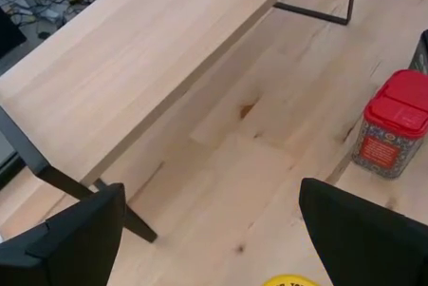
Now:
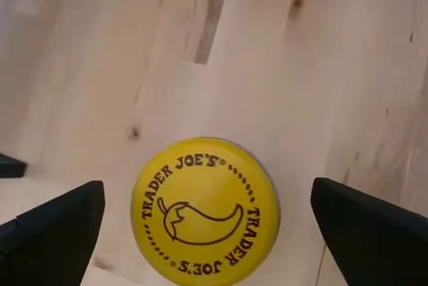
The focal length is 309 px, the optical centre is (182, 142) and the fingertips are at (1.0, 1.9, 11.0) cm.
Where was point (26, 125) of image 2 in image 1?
[167, 209]
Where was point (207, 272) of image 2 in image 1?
out of view
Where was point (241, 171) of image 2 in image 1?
out of view
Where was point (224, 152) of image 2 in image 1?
out of view
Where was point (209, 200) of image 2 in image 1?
out of view
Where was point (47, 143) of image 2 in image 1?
[178, 228]
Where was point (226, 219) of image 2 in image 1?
out of view
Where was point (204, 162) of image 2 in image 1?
out of view
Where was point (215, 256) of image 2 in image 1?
out of view
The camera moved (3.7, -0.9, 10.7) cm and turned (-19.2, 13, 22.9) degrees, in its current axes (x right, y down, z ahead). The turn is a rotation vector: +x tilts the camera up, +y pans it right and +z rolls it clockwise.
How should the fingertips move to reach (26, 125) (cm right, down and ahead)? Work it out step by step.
In image 1: (167, 209)
Lens distortion: small
Without the rotation = (167, 209) rotated by (19.2, -13, -22.9) degrees = (104, 122)
Parallax in x = 104 - 26 = 78 px
Pixels from centre = 104 - 182 = -78 px
Depth = (focal length * move right - pixels from centre * move ahead) / parallax = (309 * 3.7 - (-78) * 10.7) / 78 = (1143.3 - (-834.6)) / 78 = 1977.9 / 78 = 25.4 cm
Right of the camera ≈ -13.0 cm
Down from the camera ≈ -1.4 cm
From the fingertips = (right, down, depth) - fingertips = (-13.0, -1.4, 25.4) - (1.0, 1.9, 11.0) = (-14.0, -3.3, 14.4) cm
Between the fingers? no
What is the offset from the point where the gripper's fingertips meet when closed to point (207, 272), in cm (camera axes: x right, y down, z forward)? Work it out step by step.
In image 1: out of view, so can't triangulate
Estimated depth ≈ 9.5 cm
Right of the camera = (x - centre x) * depth / focal length = (207 - 182) * 9.5 / 309 = 0.8 cm
Down from the camera = (y - centre y) * depth / focal length = (272 - 142) * 9.5 / 309 = 4.0 cm
From the fingertips = (right, down, depth) - fingertips = (0.8, 4.0, 9.5) - (1.0, 1.9, 11.0) = (-0.2, 2.1, -1.5) cm
Between the fingers? maybe
